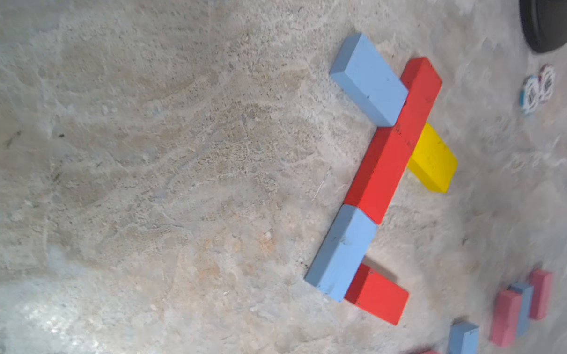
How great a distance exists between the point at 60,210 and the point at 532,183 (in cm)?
45.3

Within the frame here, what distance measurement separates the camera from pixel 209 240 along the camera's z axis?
16.9 cm

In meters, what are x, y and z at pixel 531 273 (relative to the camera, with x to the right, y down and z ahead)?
(0.308, 0.114, 0.415)

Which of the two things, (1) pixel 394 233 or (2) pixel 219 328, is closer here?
(2) pixel 219 328

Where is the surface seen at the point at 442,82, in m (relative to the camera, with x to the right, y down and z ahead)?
(0.126, -0.071, 0.266)

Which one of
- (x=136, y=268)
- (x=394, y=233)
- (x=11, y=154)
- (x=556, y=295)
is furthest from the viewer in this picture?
(x=556, y=295)

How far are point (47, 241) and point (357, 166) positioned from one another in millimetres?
186

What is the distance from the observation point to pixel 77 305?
136 millimetres

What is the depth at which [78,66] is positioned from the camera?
0.127 metres

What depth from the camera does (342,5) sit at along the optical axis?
0.201 metres

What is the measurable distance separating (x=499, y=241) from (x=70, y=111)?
1.328ft

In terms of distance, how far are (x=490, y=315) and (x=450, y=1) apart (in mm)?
316

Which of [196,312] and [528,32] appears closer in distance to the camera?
[196,312]

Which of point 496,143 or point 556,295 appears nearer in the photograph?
point 496,143

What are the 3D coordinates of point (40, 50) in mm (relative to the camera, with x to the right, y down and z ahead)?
(-98, -48, 119)

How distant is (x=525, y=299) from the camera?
1.287 ft

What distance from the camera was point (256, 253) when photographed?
0.613ft

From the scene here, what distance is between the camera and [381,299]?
0.802ft

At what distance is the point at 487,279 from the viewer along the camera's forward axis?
1.160 ft

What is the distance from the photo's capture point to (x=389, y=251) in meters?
0.257

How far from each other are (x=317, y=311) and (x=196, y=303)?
0.092 metres

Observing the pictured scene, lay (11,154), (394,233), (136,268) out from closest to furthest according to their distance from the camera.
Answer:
1. (11,154)
2. (136,268)
3. (394,233)

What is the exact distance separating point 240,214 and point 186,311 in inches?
2.26
